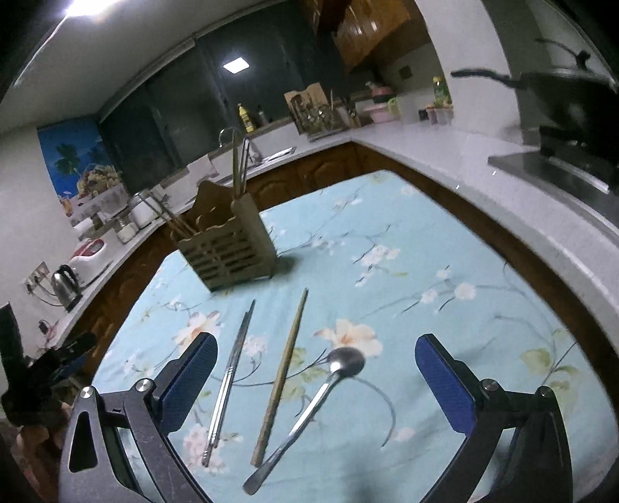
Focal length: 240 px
the depth at point 236,413?
A) 206 millimeters
B) 101 millimeters
A) 206 millimeters
Tell me the distance from the viewpoint to point 336,280.
A) 672 millimeters
B) 1386 millimeters
C) 326 millimeters
C) 326 millimeters
Looking at this photo, what's the depth of point 238,189?
A) 246 millimeters
B) 349 millimeters
B) 349 millimeters
How far away does point 208,344 sit from the point where this was shot?
A) 629 millimeters
B) 338 millimeters
C) 97 millimeters
D) 181 millimeters
C) 97 millimeters
How far away from the viewer does point 455,150 sit?
A) 1510 millimeters
B) 456 millimeters
C) 251 millimeters
D) 830 millimeters
B) 456 millimeters
between point 175,394 and point 490,316 which is further from camera
A) point 175,394
B) point 490,316
B) point 490,316
